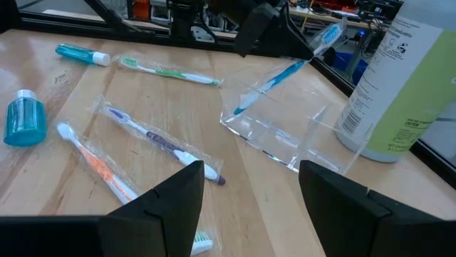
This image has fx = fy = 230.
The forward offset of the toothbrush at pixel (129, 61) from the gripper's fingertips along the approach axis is 381 millimetres.
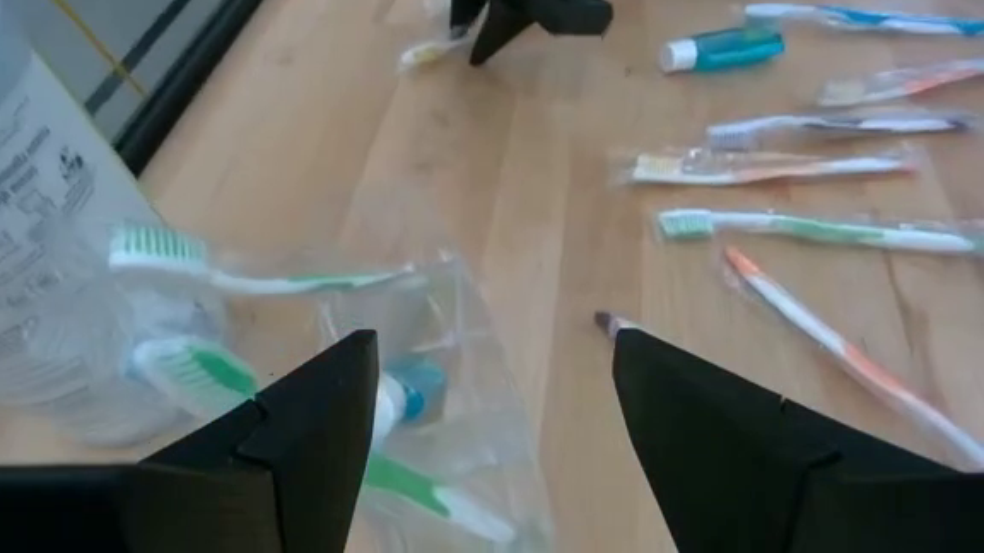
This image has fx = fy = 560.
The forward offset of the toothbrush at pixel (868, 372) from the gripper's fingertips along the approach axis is 147 millimetres.
